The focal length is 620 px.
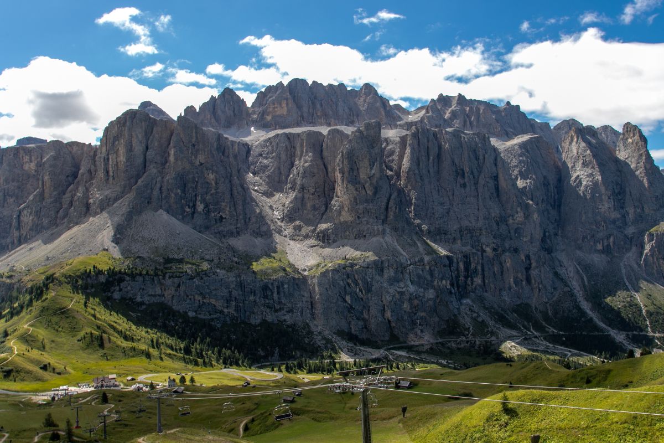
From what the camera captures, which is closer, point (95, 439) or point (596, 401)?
point (596, 401)

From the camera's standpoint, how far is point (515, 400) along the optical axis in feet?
230

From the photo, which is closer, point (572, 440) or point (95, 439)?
point (572, 440)

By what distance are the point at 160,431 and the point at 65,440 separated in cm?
1135

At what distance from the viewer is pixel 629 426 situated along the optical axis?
2267 inches

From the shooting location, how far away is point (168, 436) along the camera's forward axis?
70875 millimetres

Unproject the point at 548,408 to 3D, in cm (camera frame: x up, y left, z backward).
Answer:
(-1993, -2312, -6594)

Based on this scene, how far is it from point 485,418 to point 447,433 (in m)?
5.17

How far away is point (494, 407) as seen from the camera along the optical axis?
68.0 metres

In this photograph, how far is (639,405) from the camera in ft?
198

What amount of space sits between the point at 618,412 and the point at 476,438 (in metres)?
14.4

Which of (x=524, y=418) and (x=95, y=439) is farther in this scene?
(x=95, y=439)

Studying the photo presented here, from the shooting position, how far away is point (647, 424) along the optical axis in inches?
2254

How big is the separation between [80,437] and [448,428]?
153ft

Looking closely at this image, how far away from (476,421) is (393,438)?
12172mm

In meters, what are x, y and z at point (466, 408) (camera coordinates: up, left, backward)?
(-22.90, -16.52, -75.75)

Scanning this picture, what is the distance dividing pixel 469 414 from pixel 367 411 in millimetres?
22772

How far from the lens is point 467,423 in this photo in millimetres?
68688

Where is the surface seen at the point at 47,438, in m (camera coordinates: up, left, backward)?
(-28.01, 36.65, -79.69)

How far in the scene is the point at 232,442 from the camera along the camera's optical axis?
7256cm

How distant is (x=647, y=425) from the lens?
188 feet
